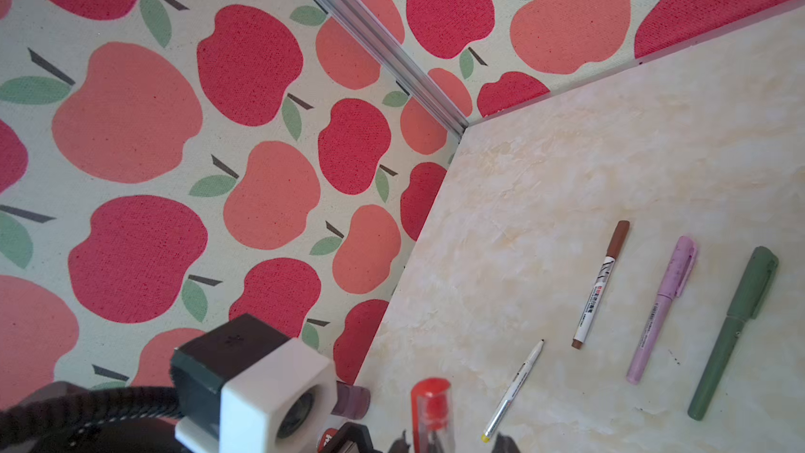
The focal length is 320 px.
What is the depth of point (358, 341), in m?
0.705
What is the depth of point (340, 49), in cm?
63.1
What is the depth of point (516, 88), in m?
0.629
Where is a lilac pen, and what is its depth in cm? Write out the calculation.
Location: (659, 311)
Opposite edges: (633, 384), (691, 238)
Apparent size = √((691 - 633)² + (384 - 238)²) = 157 px
Physical size ≈ 13.8 cm
Depth = focal length × physical size / apparent size = 320 × 13.8 / 157 = 28.1 cm
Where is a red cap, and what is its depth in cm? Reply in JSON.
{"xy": [432, 400], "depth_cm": 8.4}
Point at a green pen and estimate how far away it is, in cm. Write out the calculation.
Location: (731, 335)
Opposite edges: (697, 421), (769, 249)
Apparent size = √((769 - 697)² + (421 - 249)²) = 186 px
Physical size ≈ 13.8 cm
Depth = focal length × physical size / apparent size = 320 × 13.8 / 186 = 23.7 cm
